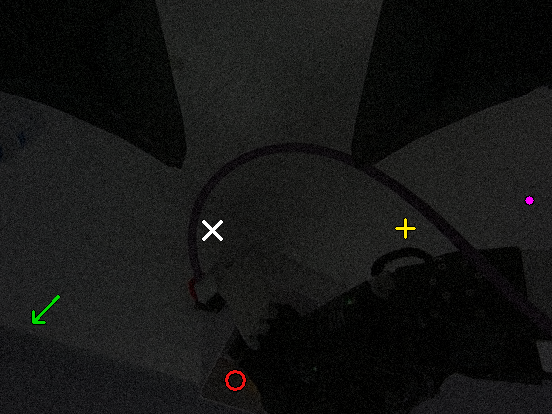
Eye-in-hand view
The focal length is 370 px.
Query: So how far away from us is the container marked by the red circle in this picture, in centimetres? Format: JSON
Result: {"estimate_cm": 46.9}
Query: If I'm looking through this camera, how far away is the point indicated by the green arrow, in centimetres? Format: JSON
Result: {"estimate_cm": 48.4}
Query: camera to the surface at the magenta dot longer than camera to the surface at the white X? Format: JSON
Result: {"estimate": true}
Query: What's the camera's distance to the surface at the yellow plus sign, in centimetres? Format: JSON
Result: {"estimate_cm": 53.3}
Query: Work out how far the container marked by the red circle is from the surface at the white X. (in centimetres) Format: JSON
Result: {"estimate_cm": 19.6}
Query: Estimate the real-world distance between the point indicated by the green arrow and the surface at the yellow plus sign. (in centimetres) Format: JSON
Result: {"estimate_cm": 53.1}
